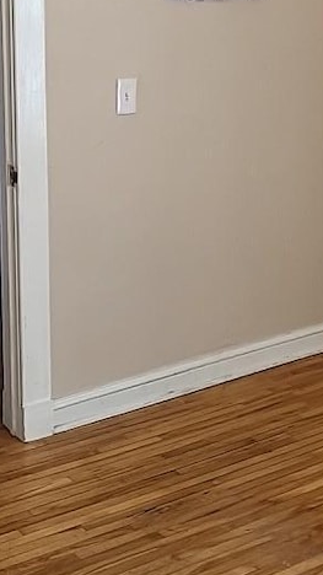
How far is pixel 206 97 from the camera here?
140 inches

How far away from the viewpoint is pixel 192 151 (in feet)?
11.8

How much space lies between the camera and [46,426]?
3.50m

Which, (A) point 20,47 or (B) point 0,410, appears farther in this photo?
(B) point 0,410

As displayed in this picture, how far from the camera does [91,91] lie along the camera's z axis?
3.27 metres

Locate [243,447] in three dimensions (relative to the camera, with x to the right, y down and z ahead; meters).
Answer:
(0.27, 0.51, 3.44)

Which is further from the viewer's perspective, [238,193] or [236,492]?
[238,193]

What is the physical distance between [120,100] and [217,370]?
114 centimetres

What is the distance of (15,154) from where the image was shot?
318 cm

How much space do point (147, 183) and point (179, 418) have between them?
2.70ft

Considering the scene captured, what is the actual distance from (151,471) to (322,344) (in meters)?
1.21

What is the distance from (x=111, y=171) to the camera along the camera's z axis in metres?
3.41

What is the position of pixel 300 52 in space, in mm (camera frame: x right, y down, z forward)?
(521, -878, 3754)

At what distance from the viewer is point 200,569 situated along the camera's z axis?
9.19 feet

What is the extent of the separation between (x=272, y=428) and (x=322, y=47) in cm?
142

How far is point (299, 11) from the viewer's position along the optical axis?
3697mm

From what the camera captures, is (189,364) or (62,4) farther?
(189,364)

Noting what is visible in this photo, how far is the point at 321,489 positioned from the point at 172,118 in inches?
50.9

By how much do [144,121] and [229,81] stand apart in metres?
0.38

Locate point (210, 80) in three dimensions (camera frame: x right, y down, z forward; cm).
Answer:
(17, -73, 355)

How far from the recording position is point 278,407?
12.3ft
